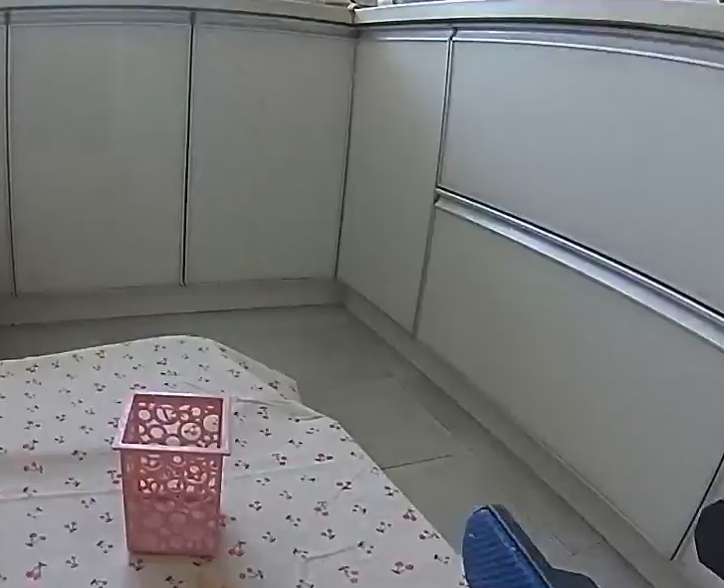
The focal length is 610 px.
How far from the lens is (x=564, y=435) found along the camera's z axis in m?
0.930

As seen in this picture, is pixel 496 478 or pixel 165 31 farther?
pixel 165 31

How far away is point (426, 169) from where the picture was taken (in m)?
1.228

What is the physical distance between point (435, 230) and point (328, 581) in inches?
35.14

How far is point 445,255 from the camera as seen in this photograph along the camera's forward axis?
120.0 centimetres

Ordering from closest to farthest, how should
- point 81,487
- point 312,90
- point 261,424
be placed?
point 81,487, point 261,424, point 312,90

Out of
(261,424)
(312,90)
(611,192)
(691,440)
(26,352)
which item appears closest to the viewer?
(261,424)

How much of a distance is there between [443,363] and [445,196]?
0.343 meters

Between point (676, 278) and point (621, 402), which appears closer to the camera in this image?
point (676, 278)

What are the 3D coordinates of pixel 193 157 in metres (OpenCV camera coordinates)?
(-0.370, -0.313, 1.332)

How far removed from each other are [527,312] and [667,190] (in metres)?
0.341

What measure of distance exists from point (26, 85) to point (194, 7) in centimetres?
40.2

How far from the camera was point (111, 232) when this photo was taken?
130.0cm

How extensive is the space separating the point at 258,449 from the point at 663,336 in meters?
0.553

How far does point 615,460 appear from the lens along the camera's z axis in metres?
0.833

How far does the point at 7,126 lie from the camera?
43.43 inches

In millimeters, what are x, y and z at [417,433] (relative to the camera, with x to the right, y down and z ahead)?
(109, 255, 1128)

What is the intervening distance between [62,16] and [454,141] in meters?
0.834

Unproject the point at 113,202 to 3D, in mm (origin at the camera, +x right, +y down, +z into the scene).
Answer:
(-543, -211, 1277)

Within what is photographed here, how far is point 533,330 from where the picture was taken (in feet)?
3.257

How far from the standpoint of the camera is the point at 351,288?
157.7 centimetres

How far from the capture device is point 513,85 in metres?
0.978

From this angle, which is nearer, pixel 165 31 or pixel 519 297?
pixel 519 297
